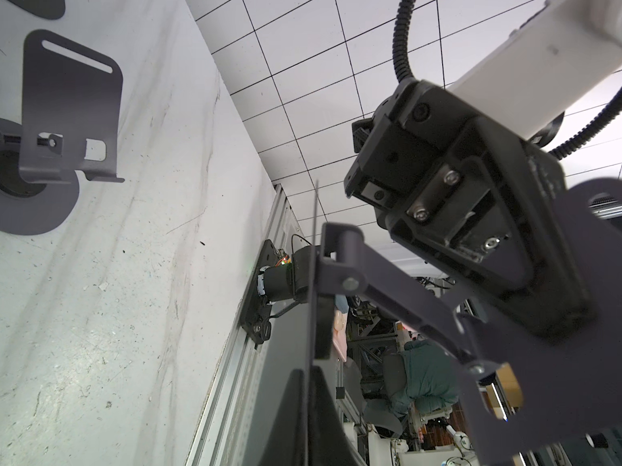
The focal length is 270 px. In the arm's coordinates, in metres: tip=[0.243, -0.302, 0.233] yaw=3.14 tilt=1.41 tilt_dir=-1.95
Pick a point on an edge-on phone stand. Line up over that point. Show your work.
Edge-on phone stand: pixel (1, 168)
Where the gripper would land: (295, 379)
Offset right in the image ≈ -0.066 m
Offset up in the image ≈ 0.136 m
Image right, in the arm's axes = (cos(yaw), sin(yaw)) = (cos(3.14), sin(3.14)) = (-1.000, 0.002)
Image up, in the arm's axes = (-sin(yaw), cos(yaw)) = (-0.002, -1.000)
Move = offset right × image right + offset up × image up = -0.066 × (-1.000, 0.002) + 0.136 × (-0.002, -1.000) = (0.066, -0.136) m
New position = tip + move = (0.243, -0.302) + (0.066, -0.136) = (0.309, -0.438) m
Length of the move = √(0.066² + (-0.136)²) = 0.151 m
Lined up already (within 0.02 m)? 0.151 ≥ 0.02, so no
